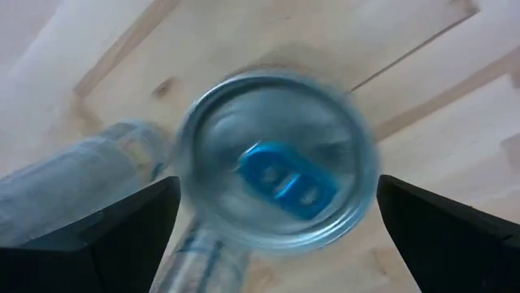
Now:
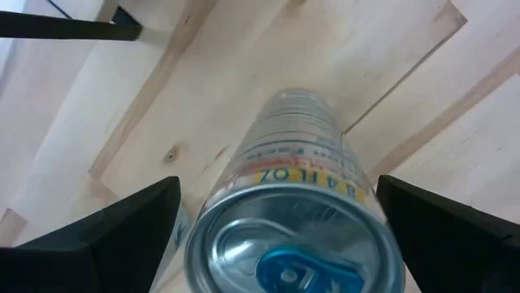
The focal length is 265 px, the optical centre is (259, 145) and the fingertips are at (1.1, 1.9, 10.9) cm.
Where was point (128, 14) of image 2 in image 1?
out of view
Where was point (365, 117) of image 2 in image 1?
[363, 85]
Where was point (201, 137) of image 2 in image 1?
[197, 75]
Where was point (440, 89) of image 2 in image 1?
[436, 74]
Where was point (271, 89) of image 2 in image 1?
[277, 41]
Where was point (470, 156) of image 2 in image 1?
[446, 145]
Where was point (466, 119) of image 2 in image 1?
[449, 109]
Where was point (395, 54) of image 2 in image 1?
[403, 29]
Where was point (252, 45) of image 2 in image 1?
out of view
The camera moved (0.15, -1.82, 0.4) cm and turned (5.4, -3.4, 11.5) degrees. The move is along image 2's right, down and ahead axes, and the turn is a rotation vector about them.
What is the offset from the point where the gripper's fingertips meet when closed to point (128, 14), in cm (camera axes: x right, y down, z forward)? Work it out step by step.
Same point in image 1: out of view, so can't triangulate
Estimated depth ~ 17.8 cm
Right of the camera = (x - centre x) * depth / focal length = (128 - 259) * 17.8 / 265 = -8.8 cm
Down from the camera = (y - centre y) * depth / focal length = (14 - 145) * 17.8 / 265 = -8.8 cm
Offset = (right, down, depth) - fingertips = (-8.8, -8.8, 17.8) - (1.1, 1.9, 10.9) = (-9.9, -10.7, 6.9) cm
Between the fingers? no
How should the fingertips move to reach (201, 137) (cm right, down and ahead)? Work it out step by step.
Same point in image 1: (197, 75)
Lens distortion: small
Corrected for the turn = (197, 75) rotated by (-5.4, 3.4, -11.5) degrees = (204, 113)
Shift in y = 113 - 137 = -24 px
Pixels from centre = 113 - 145 = -32 px
Depth = (focal length * move down - pixels from centre * move ahead) / shift = (265 * (-1.82) - (-32) * 0.4) / (-24) = (-482.3 - (-12.8)) / (-24) = -469.5 / (-24) = 19.6 cm
Right of the camera = (x - centre x) * depth / focal length = (201 - 259) * 19.6 / 265 = -4.3 cm
Down from the camera = (y - centre y) * depth / focal length = (137 - 145) * 19.6 / 265 = -0.6 cm
Offset = (right, down, depth) - fingertips = (-4.3, -0.6, 19.6) - (1.1, 1.9, 10.9) = (-5.4, -2.5, 8.7) cm
Between the fingers? no
